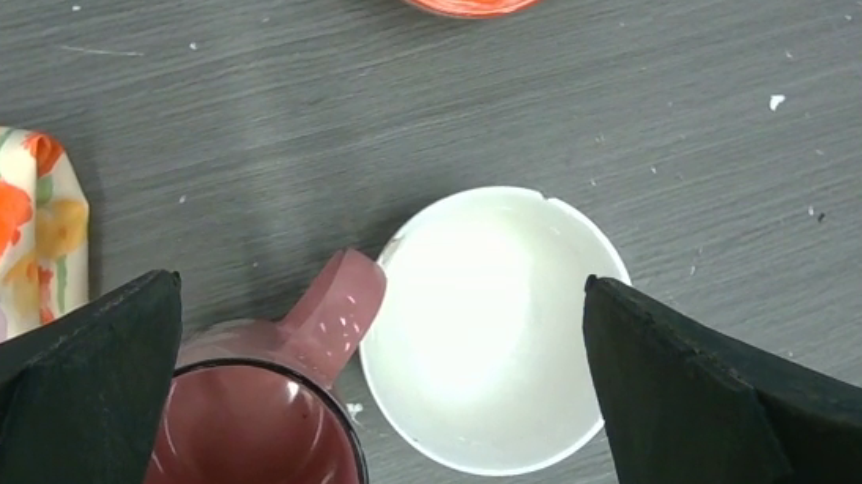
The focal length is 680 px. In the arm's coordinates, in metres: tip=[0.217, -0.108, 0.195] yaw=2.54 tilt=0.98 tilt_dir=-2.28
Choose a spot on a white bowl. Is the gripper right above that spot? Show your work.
White bowl: at (473, 352)
Spot straight below the gripper: (347, 283)
Offset right in the image ≈ 0.070 m
Offset up in the image ≈ -0.033 m
Image right, in the arm's axes = (cos(yaw), sin(yaw)) = (cos(2.54), sin(2.54)) = (-0.824, 0.566)
Image up, in the arm's axes = (-sin(yaw), cos(yaw)) = (-0.566, -0.824)
Move = offset right × image right + offset up × image up = 0.070 × (-0.824, 0.566) + (-0.033) × (-0.566, -0.824) = (-0.039, 0.067) m
Target = tip + move = (0.217, -0.108) + (-0.039, 0.067) = (0.178, -0.041) m
Distance to move = √((-0.039)² + 0.067²) = 0.078 m
Lined up (within 0.02 m)? 0.078 ≥ 0.02, so no
